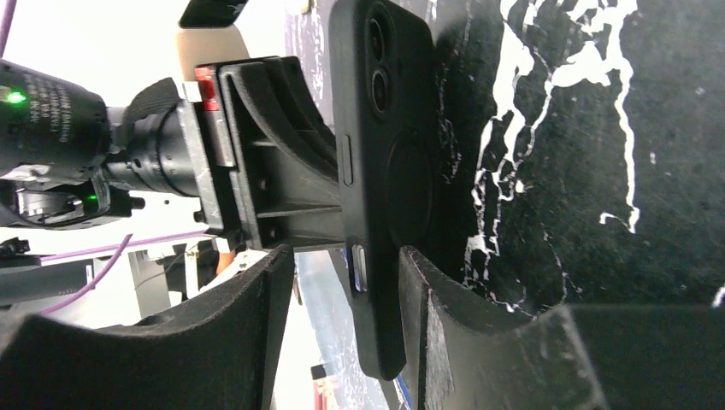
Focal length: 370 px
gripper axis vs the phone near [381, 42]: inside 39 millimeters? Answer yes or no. no
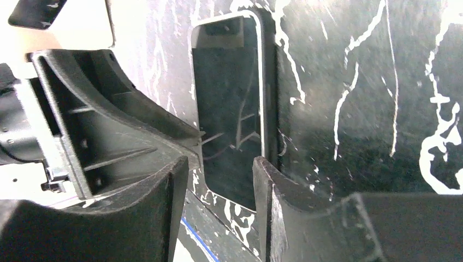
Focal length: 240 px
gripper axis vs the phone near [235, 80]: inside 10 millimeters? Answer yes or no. no
